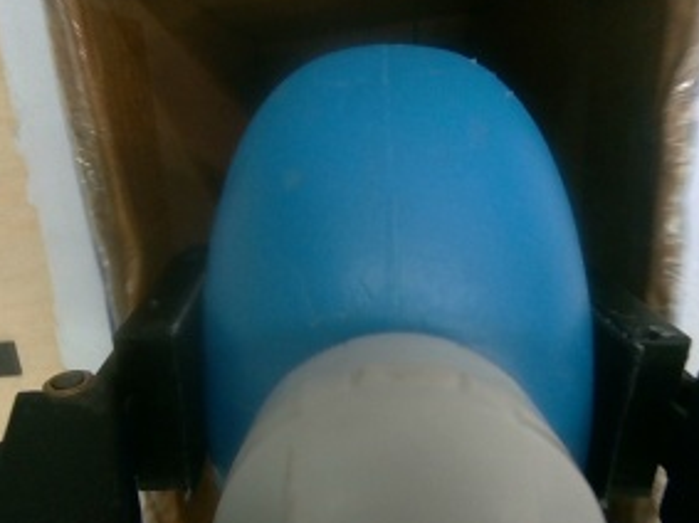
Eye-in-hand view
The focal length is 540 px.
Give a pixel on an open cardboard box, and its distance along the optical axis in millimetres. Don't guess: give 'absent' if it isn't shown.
(104, 154), 94 mm
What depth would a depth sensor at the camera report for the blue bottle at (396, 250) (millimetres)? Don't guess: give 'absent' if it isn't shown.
72 mm.
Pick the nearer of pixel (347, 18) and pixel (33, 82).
Pixel (347, 18).
